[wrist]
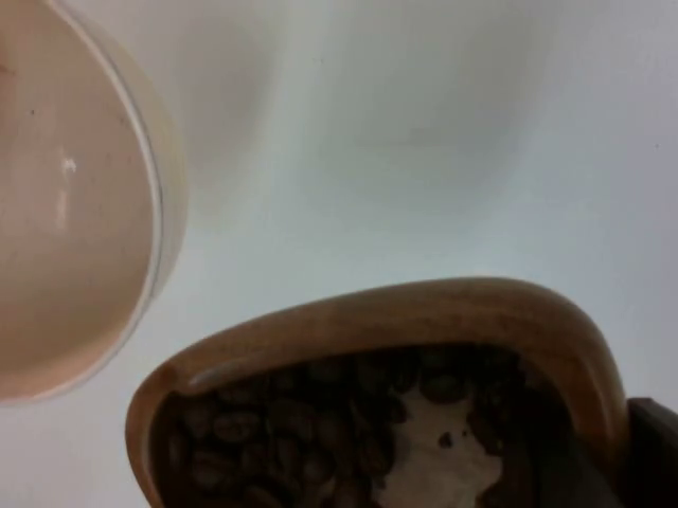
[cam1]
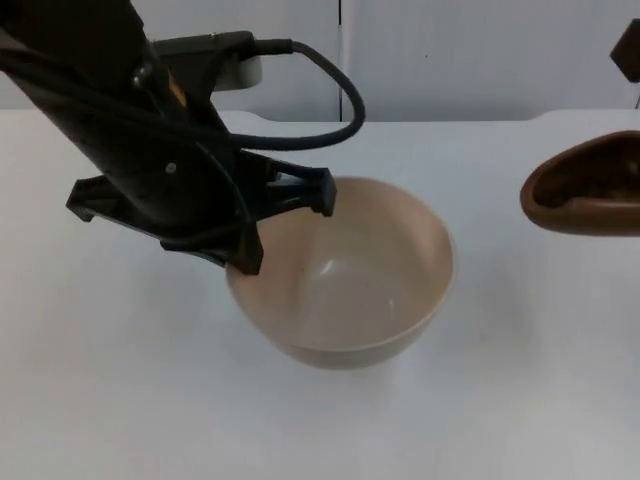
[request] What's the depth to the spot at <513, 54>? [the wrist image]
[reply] Around 31.1 cm.
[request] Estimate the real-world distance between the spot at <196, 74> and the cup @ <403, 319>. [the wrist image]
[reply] Around 27.7 cm.
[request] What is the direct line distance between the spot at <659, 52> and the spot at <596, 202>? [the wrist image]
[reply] Around 7.3 cm.
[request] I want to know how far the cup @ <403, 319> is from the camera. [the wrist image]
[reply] Around 10.4 cm.
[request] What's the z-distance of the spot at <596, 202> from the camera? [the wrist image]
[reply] Around 31.2 cm.
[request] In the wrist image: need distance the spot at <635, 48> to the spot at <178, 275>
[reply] Around 25.6 cm.
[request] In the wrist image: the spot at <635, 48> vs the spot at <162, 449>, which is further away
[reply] The spot at <635, 48>.
